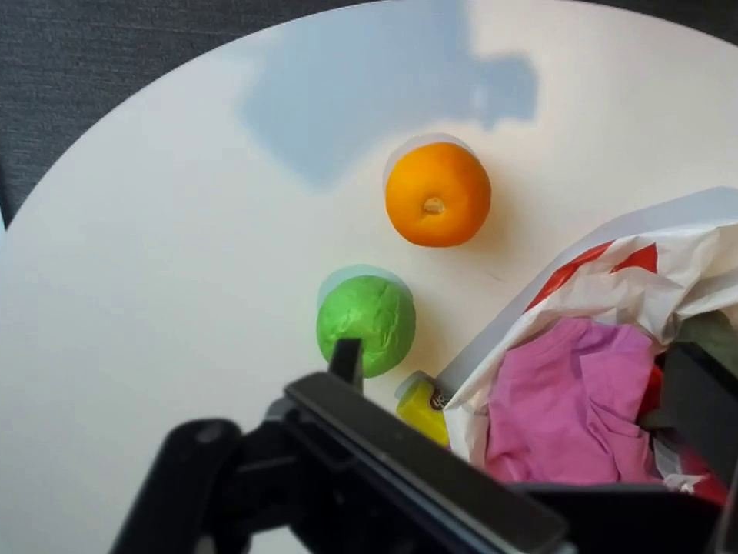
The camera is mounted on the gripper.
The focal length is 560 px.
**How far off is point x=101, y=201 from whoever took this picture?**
48.0 centimeters.

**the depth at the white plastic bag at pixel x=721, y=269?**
38.6 centimeters.

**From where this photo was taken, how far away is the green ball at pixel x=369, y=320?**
41.4 centimeters.

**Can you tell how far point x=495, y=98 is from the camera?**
40.4 centimeters.

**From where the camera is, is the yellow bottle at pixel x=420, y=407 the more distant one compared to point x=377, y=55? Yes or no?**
Yes.

